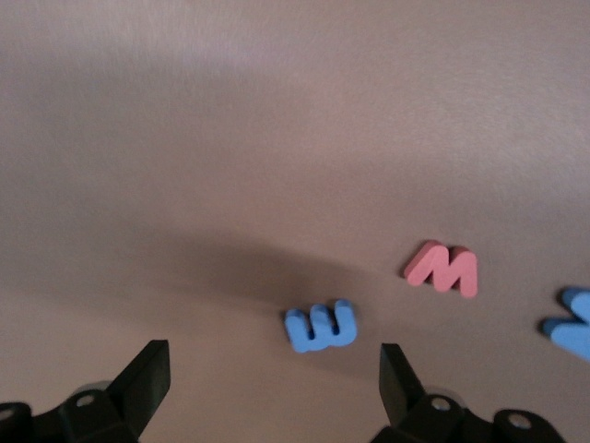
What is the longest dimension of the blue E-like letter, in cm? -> Approximately 3.8 cm.
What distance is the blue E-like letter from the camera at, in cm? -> Approximately 19.4 cm.
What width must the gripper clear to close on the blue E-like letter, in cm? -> Approximately 2.6 cm.
